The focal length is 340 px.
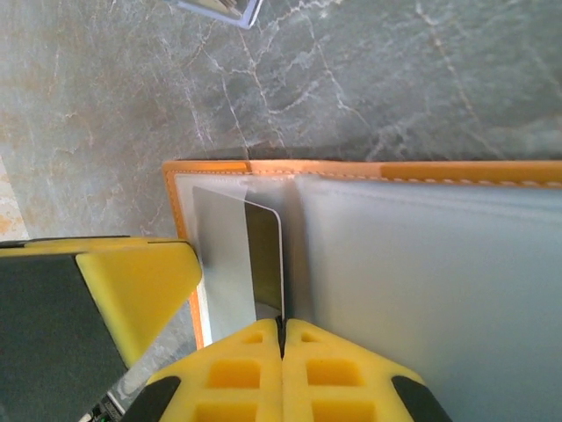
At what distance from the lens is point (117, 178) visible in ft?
0.620

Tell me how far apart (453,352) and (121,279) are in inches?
3.44

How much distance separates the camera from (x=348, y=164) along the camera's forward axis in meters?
0.079

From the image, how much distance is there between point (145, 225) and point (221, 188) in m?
0.085

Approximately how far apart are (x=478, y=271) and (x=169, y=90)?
0.377 ft

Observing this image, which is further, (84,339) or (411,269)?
(84,339)

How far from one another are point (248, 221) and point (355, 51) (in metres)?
0.057

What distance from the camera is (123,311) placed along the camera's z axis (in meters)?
0.097

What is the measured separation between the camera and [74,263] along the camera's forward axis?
92 millimetres

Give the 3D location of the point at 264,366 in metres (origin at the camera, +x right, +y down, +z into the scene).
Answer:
(-0.004, 0.031, 0.067)

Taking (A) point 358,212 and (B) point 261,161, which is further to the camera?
(B) point 261,161

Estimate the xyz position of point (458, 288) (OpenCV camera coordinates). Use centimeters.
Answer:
(3.3, 1.5, 6.5)

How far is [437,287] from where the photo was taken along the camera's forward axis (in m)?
0.068

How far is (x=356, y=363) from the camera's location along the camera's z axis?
0.069 m

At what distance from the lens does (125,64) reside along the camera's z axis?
145 mm

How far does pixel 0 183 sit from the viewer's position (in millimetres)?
537

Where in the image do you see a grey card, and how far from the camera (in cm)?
(224, 256), 12.1 cm
